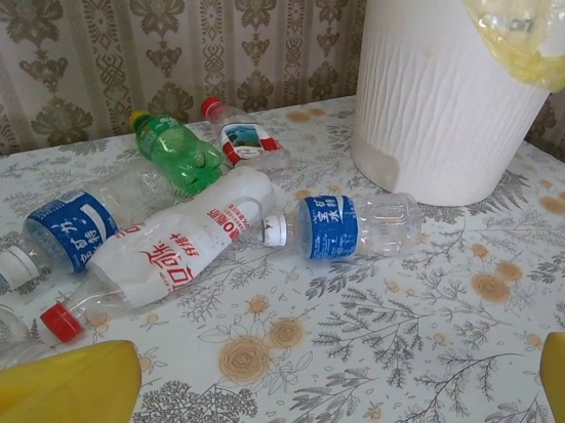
Q1. Which of the blue-labelled bottle near (327, 227) or the green bottle near (190, 161) would come nearer the other if slid leftward in the camera's view?
A1. the blue-labelled bottle

Q2. Suppose two copies of the green bottle near (190, 161) slid sideways at the same speed in opposite directions. Which way, left or right, is the one that exits the photo last going?
A2. right

Q3. Reading the image from its top edge downward, does the green bottle near (190, 161) come after the blue-labelled bottle near (327, 227)?
A3. no

